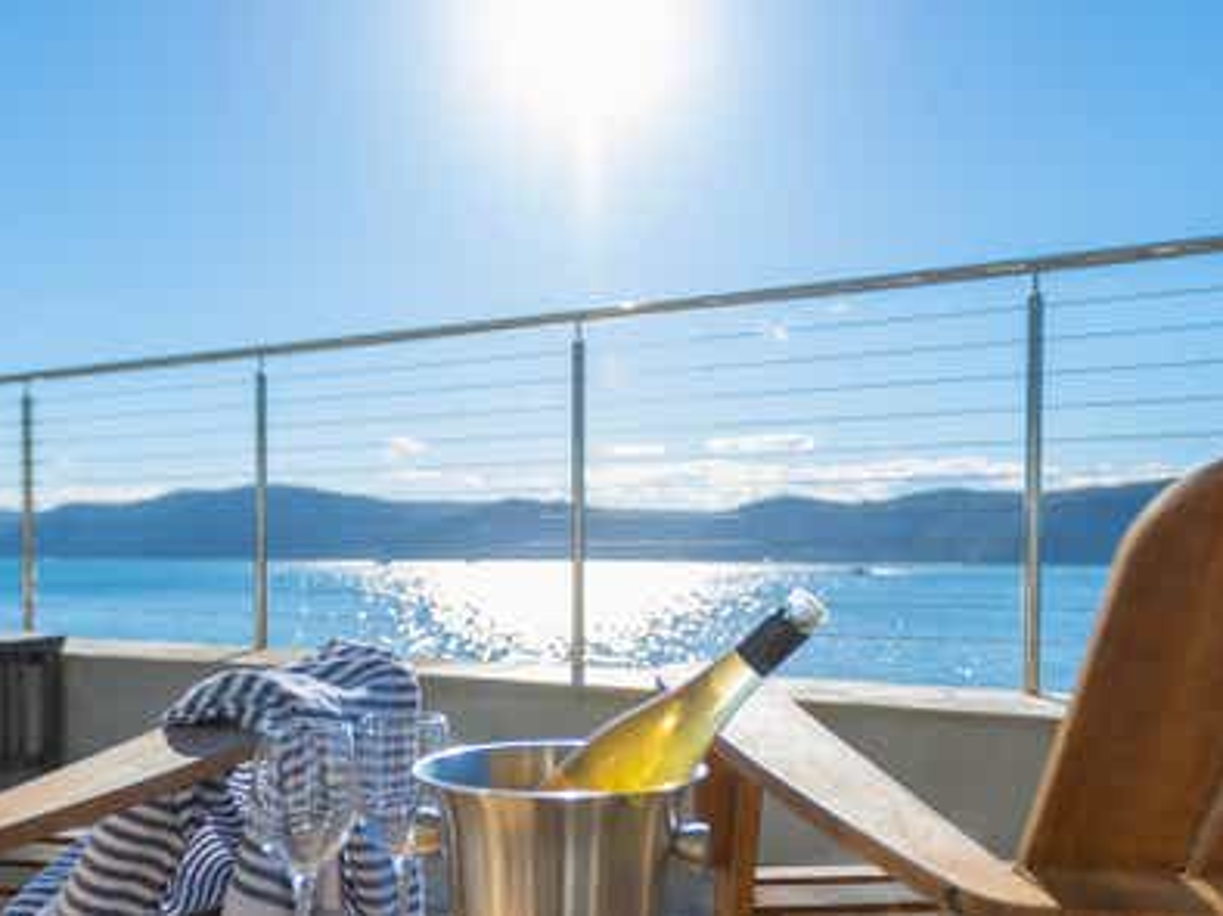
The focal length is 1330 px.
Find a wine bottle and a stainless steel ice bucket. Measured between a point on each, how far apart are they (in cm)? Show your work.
Wine bottle: at (684, 712), depth ≈ 93.6 cm
Stainless steel ice bucket: at (554, 914), depth ≈ 72.2 cm
Offset in the image plane ≈ 12.6 cm
Depth offset = 93.6 − 72.2 = 21.4 cm
Total distance = √(offset in the image plane² + depth offset²) = √(12.6² + 21.4²) = 24.8 cm
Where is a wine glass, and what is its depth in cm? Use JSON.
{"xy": [305, 846], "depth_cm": 90.5}
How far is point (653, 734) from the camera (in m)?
0.949
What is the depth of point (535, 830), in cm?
71.1
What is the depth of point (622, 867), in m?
0.729
